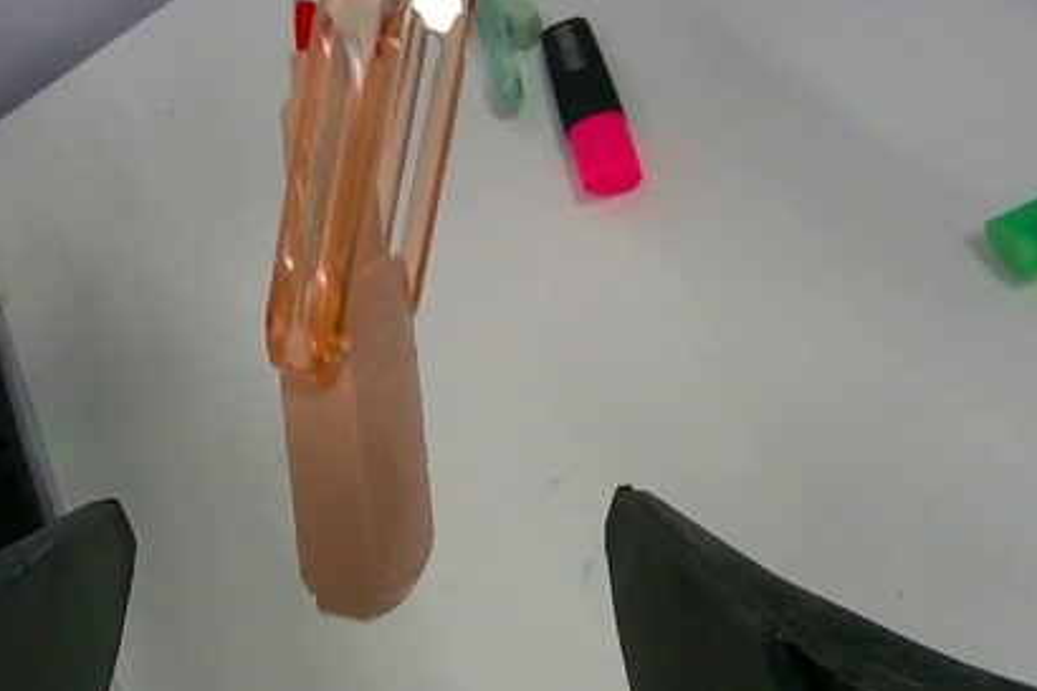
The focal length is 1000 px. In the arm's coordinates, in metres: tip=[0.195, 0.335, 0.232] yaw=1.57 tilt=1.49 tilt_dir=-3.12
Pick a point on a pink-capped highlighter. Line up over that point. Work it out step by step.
Pink-capped highlighter: at (608, 165)
Going straight down, the gripper lands at: (366, 518)
Offset right in the picture: about 0.034 m
Offset up in the picture: about 0.243 m
Picture right, in the arm's axes = (cos(yaw), sin(yaw)) = (cos(1.57), sin(1.57)) = (0.001, 1.000)
Picture up, in the arm's axes = (-sin(yaw), cos(yaw)) = (-1.000, 0.001)
Move = offset right * picture right + offset up * picture up = 0.034 * (0.001, 1.000) + 0.243 * (-1.000, 0.001) = (-0.243, 0.034) m
Goal = tip + move = (0.195, 0.335) + (-0.243, 0.034) = (-0.048, 0.369) m
Distance to move = sqrt((-0.243)^2 + 0.034^2) = 0.245 m
Lined up before the move (within 0.02 m)? 0.245 >= 0.02, so no
